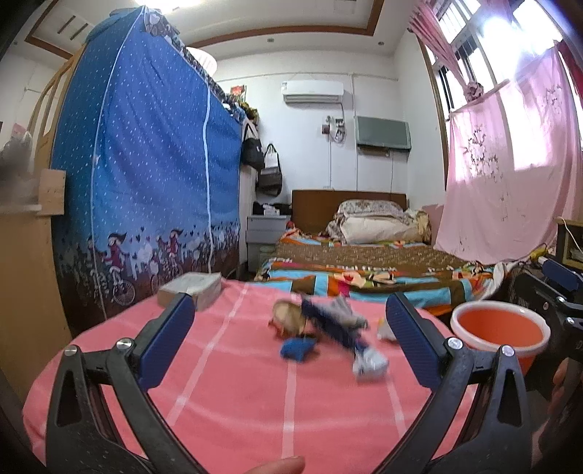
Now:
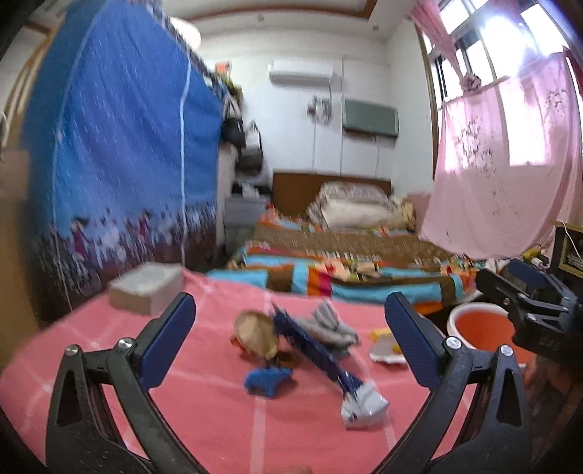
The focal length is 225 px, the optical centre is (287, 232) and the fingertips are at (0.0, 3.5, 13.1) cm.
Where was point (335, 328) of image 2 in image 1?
[348, 313]
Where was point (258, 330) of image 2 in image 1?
[289, 314]
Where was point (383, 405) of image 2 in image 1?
[384, 364]
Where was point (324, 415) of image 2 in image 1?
[340, 374]
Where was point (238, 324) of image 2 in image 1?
[275, 308]
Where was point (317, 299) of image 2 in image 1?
[335, 297]
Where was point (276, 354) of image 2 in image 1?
[303, 332]
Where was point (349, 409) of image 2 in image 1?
[358, 366]
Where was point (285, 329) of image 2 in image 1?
[310, 311]
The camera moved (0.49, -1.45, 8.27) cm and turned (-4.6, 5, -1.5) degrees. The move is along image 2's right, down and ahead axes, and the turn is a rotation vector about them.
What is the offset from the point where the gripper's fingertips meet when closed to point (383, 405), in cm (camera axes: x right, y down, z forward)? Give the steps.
Match in image 1: (384, 364)
Lens distortion: too large to triangulate
Depth ≈ 12.7 cm
Right of the camera ≈ 7.7 cm
Down from the camera ≈ 13.9 cm
From the fingertips = (right, down, depth) - fingertips = (7.7, 13.9, 12.7) - (0.0, 3.5, 13.1) = (7.7, 10.4, -0.4) cm
Between the fingers? no
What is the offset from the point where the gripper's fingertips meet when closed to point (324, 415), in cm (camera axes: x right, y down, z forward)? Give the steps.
Match in image 1: (340, 374)
Lens distortion: too large to triangulate
Depth ≈ 14.1 cm
Right of the camera ≈ 3.1 cm
Down from the camera ≈ 15.5 cm
From the fingertips = (right, down, depth) - fingertips = (3.1, 15.5, 14.1) - (0.0, 3.5, 13.1) = (3.1, 12.0, 1.0) cm
Between the fingers? no
